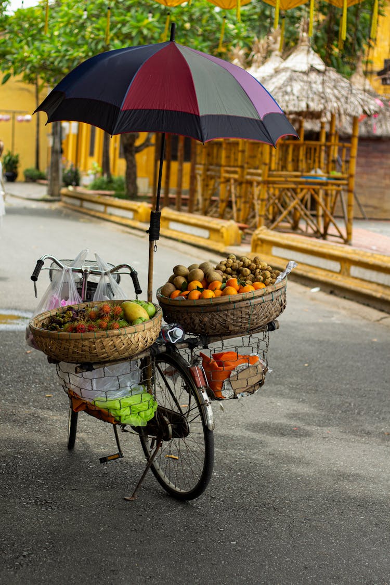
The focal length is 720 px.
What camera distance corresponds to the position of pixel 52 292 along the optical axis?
4.40 m

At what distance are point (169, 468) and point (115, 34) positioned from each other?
1592 centimetres

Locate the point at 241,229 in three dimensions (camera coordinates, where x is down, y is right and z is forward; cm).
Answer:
(-144, 107, 1656)

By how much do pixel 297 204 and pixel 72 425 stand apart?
11.3 m

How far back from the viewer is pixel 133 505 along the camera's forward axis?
12.6 ft

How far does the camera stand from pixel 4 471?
4.16 metres

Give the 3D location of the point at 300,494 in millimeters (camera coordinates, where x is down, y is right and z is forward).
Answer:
(1144, 595, 4082)

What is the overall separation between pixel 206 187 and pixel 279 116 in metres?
14.5

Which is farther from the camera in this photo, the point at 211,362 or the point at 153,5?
the point at 153,5

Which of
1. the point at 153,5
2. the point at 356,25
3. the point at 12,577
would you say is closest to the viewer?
the point at 12,577

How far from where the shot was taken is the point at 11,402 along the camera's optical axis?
5379mm

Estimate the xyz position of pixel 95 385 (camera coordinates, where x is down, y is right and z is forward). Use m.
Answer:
(0.51, -0.54, 3.93)

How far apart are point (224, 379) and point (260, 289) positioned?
53 cm

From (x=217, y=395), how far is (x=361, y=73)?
13403mm

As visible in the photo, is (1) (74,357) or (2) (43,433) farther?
(2) (43,433)

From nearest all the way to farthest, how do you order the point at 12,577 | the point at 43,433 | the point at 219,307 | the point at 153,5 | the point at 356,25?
1. the point at 12,577
2. the point at 219,307
3. the point at 43,433
4. the point at 356,25
5. the point at 153,5

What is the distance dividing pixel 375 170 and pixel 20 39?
38.1 ft

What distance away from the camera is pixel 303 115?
16.0 metres

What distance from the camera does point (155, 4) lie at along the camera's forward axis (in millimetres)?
18578

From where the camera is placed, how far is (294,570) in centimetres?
328

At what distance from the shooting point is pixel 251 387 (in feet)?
13.3

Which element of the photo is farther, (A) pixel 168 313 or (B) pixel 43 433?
(B) pixel 43 433

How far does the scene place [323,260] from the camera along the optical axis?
1126 cm
